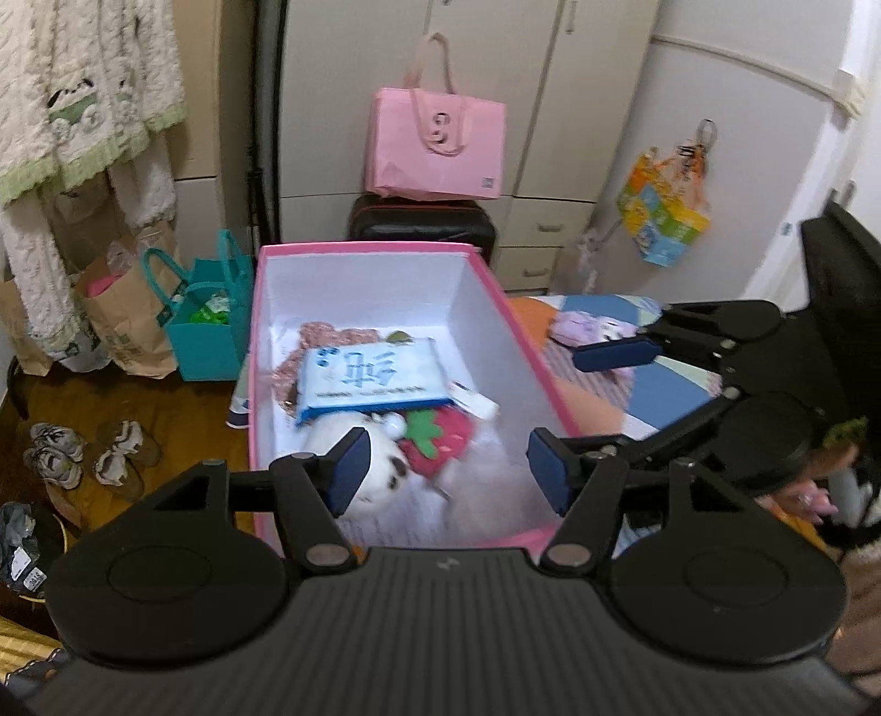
the pink patterned cloth near (325, 336) camera distance ... 36.2 centimeters
length (the light-blue wipes pack near (375, 380)) ... 12.2 centimeters
far object the strawberry plush near (441, 435) vs the teal bag near (207, 325) ... the teal bag
deeper object, the black suitcase near (422, 223) vs the light-blue wipes pack near (375, 380) ... the black suitcase
closer: the small purple plush near (589, 331) or the pink paper bag near (438, 149) ... the small purple plush
